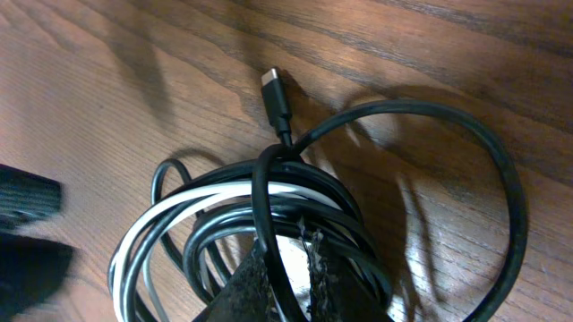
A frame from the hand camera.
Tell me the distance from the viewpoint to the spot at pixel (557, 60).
8.4 centimetres

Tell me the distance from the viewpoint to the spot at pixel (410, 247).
11.4 centimetres

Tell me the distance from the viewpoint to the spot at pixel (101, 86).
19.2 centimetres

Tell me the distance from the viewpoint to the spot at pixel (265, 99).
12.5 centimetres

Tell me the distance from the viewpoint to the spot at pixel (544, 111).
8.7 centimetres

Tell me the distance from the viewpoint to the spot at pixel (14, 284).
7.8 centimetres

